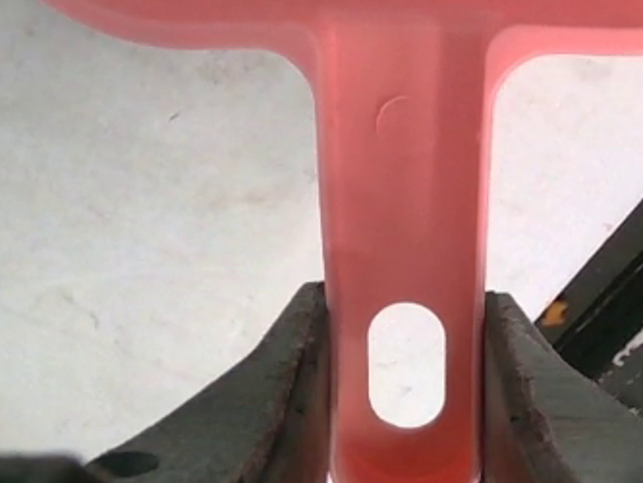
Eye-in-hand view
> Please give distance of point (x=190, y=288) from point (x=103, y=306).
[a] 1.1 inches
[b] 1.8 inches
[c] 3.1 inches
a
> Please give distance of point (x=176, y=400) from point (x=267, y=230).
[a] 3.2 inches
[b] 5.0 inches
a
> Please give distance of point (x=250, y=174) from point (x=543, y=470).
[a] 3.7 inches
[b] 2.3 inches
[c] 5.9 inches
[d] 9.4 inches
c
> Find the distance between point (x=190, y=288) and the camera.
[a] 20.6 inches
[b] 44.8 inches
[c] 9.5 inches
c
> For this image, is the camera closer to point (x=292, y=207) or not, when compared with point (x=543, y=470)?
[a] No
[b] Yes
a
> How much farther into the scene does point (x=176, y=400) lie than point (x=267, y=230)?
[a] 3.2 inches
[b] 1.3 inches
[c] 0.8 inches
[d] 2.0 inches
d
